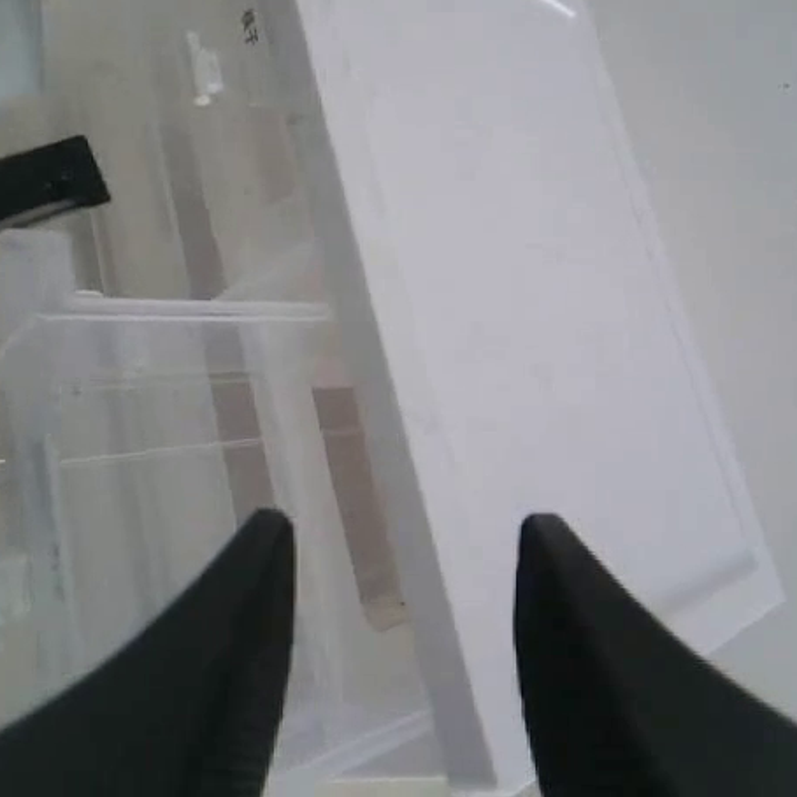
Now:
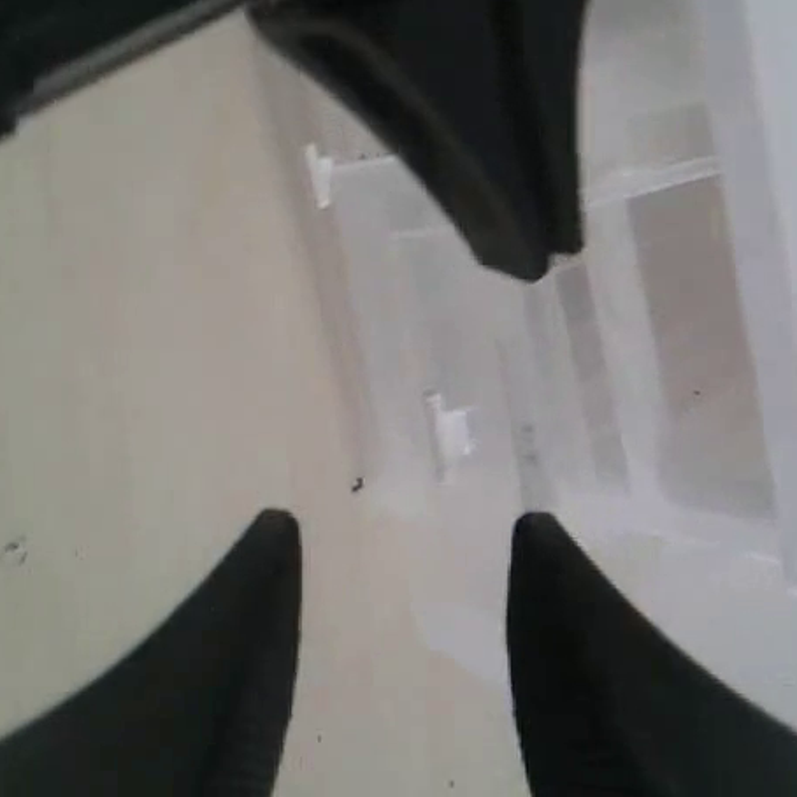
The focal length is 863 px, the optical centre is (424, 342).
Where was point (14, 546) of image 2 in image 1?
out of view
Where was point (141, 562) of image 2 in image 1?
out of view
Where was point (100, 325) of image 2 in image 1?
out of view
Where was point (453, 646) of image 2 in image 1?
out of view
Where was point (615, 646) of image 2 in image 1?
on the gripper
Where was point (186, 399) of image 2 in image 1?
hidden
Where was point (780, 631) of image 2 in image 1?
out of view
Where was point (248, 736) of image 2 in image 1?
on the gripper
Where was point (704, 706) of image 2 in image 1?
on the gripper
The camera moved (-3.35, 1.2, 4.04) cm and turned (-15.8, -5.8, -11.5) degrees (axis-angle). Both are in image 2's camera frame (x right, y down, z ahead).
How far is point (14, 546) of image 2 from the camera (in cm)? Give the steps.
Same point in image 1: out of view, so can't triangulate
Depth: about 32.1 cm
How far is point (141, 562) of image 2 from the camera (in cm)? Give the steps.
Same point in image 1: out of view, so can't triangulate
Depth: about 35.3 cm
